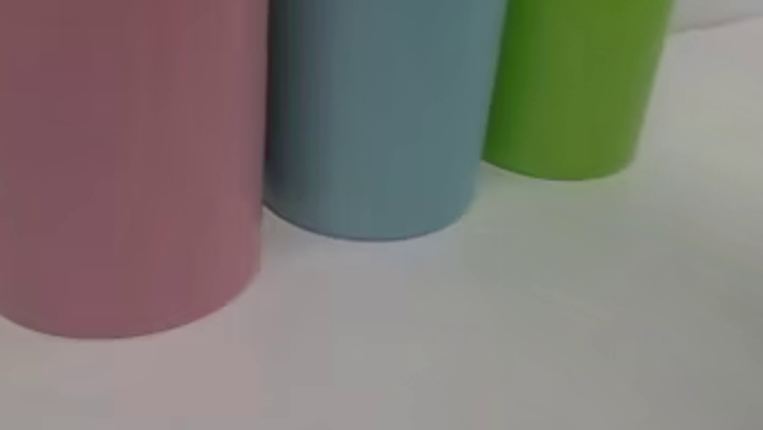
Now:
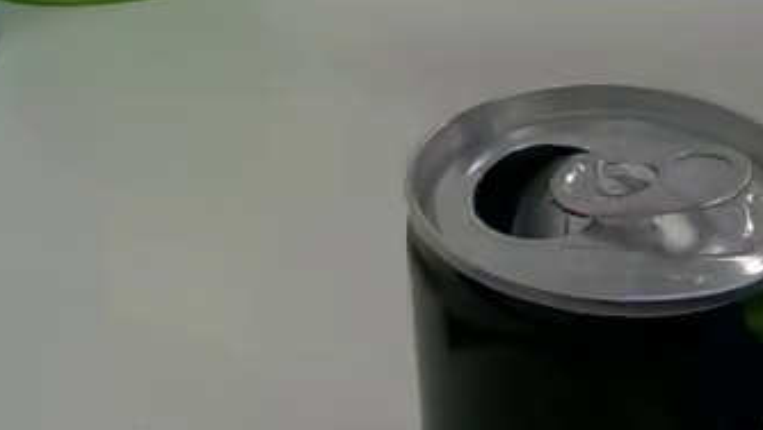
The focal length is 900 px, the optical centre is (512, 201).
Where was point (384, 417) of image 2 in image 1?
out of view
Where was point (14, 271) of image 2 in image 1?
[517, 405]
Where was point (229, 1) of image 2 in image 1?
[624, 198]
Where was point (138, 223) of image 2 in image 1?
[584, 391]
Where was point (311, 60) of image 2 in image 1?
[683, 278]
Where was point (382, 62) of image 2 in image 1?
[733, 297]
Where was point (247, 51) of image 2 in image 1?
[640, 256]
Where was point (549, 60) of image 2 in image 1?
out of view
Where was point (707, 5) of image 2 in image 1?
out of view
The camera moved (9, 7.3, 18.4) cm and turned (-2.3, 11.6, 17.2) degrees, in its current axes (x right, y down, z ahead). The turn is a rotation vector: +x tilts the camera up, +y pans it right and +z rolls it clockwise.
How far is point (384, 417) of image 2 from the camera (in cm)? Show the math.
Match in image 1: out of view, so can't triangulate
Estimated depth ~ 21.6 cm
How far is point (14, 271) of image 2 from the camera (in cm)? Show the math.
Match in image 1: (517, 405)
Lens distortion: small
Corrected for the turn = (517, 405) rotated by (2.3, -11.6, -17.2) degrees = (392, 387)
Shift in x = 392 - 14 = 378 px
Pixels from centre = 392 - 512 = -120 px
Depth = (focal length * move right - pixels from centre * move ahead) / shift = (900 * 9 - (-120) * 18.4) / 378 = (8100 - (-2208)) / 378 = 10308 / 378 = 27.3 cm
